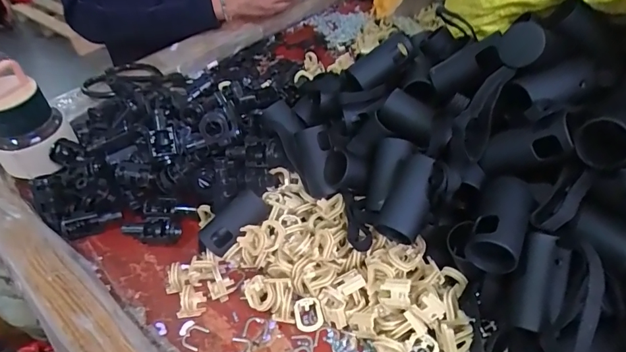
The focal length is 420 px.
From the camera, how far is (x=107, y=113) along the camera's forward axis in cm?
51.3

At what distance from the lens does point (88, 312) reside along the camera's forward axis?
1.103ft

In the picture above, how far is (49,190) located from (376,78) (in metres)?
0.329

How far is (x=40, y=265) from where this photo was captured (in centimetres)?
37.5

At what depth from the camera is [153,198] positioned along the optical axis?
0.427 m

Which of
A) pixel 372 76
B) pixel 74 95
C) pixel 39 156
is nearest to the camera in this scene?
pixel 372 76

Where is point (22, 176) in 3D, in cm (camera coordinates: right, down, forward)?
(-31.5, 0.0, 45.5)

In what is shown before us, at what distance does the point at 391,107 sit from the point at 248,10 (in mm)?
424

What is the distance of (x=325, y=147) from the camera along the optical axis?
0.368 meters

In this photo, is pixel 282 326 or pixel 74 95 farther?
pixel 74 95

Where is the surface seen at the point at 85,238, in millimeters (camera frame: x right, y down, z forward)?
(-223, 62, 411)

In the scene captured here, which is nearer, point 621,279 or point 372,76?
point 621,279

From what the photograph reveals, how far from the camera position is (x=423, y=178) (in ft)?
0.978

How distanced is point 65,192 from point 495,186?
41.1 centimetres

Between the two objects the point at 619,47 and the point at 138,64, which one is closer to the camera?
the point at 619,47

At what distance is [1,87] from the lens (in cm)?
42.8

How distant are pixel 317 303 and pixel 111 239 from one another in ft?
0.718

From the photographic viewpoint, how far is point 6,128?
1.409 feet

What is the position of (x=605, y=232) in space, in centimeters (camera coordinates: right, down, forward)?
(17.8, 3.4, 25.5)

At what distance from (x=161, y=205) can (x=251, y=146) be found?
11.9 centimetres

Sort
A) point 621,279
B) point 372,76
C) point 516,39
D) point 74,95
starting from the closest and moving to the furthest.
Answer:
point 621,279 < point 516,39 < point 372,76 < point 74,95

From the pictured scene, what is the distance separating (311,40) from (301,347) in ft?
1.640

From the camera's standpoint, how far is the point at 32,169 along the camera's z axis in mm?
445
